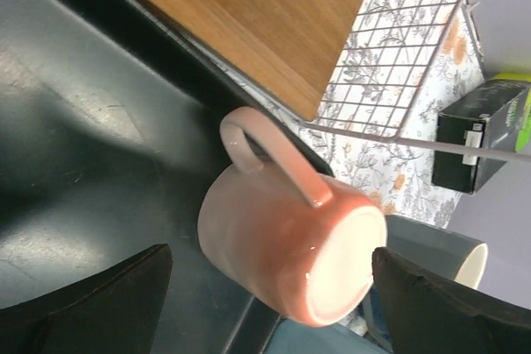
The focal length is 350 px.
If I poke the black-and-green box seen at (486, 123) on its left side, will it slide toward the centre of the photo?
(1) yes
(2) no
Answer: (2)
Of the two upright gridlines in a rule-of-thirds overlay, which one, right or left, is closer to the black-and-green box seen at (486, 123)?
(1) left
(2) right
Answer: (2)
